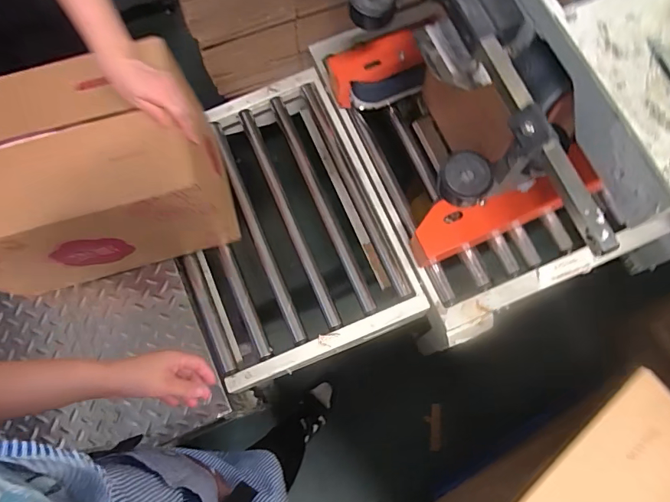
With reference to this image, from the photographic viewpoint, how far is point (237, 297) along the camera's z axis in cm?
84.9

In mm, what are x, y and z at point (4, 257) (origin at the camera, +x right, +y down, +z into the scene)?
(-507, 13, 681)

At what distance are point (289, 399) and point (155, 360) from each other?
2.522 ft

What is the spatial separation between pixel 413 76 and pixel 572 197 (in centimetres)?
47.8

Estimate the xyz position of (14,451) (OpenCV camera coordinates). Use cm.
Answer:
(-21.8, 13.8, 29.1)

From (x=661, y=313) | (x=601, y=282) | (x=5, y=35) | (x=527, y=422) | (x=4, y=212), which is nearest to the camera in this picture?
(x=4, y=212)

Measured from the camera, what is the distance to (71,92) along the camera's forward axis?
663 millimetres

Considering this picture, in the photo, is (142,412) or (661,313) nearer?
(142,412)

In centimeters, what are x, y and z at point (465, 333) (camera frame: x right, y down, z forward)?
(25.7, 16.4, 83.4)

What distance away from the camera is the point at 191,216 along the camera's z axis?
72.2cm

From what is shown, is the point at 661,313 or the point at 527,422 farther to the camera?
the point at 527,422

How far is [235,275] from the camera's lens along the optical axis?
34.68 inches

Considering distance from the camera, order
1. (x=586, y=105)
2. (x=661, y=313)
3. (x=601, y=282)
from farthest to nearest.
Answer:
1. (x=601, y=282)
2. (x=661, y=313)
3. (x=586, y=105)

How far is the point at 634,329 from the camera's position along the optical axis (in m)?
0.968

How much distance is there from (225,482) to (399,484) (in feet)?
2.377

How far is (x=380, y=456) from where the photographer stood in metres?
1.202

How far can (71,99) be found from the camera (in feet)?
2.173

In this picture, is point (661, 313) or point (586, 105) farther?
point (661, 313)

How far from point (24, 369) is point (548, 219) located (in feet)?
2.906

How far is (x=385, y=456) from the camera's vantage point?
1.200m

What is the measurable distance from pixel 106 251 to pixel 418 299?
0.569 metres

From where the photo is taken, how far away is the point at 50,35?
2.464ft

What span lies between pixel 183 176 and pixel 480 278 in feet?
1.868
